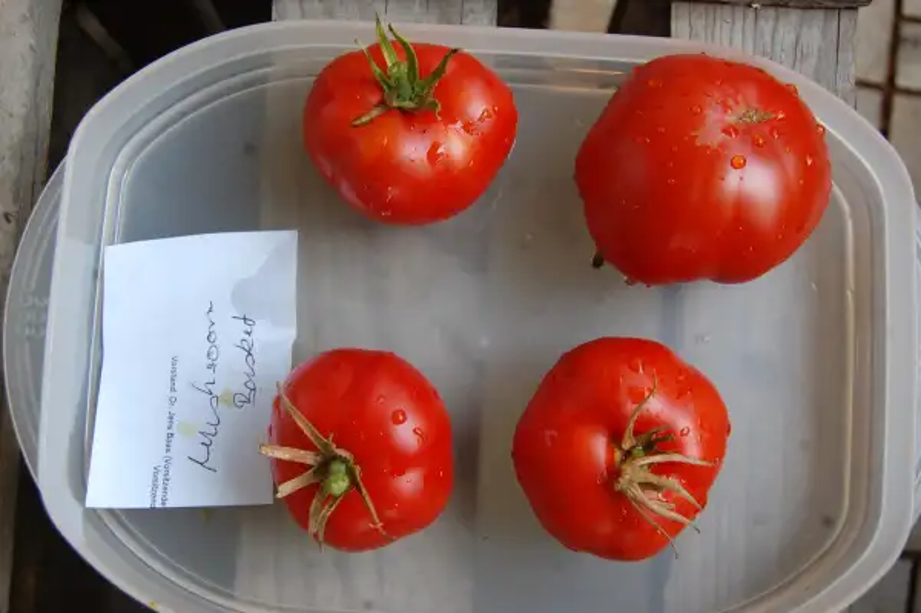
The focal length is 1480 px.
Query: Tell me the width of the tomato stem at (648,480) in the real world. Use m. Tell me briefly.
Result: The tomato stem at (648,480) is roughly 0.030 m across.
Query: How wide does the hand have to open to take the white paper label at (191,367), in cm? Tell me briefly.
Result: Measured across, the white paper label at (191,367) comes to 6.4 cm.
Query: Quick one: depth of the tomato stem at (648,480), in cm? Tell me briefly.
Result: Looking through the camera, the tomato stem at (648,480) is about 44.4 cm away.
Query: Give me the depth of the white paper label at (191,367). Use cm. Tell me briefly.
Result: From the lens, the white paper label at (191,367) is about 53.9 cm away.
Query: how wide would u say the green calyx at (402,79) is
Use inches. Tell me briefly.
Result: From the image, the width of the green calyx at (402,79) is estimated at 1.1 in.
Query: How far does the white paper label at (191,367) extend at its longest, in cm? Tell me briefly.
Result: The longest visible dimension of the white paper label at (191,367) is 10.1 cm.
